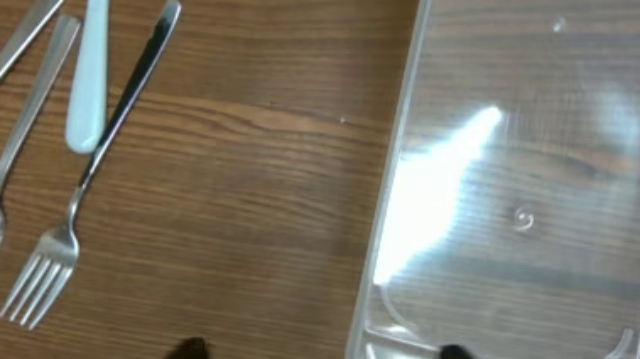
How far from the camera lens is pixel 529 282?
0.311 meters

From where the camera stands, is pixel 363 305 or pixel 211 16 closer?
pixel 363 305

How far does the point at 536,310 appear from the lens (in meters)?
0.309

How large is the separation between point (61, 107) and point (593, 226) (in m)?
0.317

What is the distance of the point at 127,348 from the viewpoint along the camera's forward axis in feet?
1.001

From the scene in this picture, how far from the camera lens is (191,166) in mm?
317

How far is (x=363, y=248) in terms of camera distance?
313mm

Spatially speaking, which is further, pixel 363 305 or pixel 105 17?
pixel 105 17

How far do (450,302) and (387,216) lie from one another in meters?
0.060

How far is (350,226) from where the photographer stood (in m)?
0.314

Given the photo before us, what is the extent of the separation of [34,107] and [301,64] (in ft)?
0.517

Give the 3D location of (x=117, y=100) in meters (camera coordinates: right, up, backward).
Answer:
(-0.119, 0.047, -0.321)

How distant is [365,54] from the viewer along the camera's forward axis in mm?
326

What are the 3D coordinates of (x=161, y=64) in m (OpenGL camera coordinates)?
(-0.094, 0.068, -0.324)

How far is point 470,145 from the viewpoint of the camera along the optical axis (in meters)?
0.320

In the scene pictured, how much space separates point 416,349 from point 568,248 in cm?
10.5

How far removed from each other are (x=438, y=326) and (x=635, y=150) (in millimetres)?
157

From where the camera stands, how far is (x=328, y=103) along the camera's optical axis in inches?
12.68

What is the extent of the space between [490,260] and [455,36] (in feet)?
0.441

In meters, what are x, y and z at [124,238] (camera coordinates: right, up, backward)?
(-0.111, -0.033, -0.312)
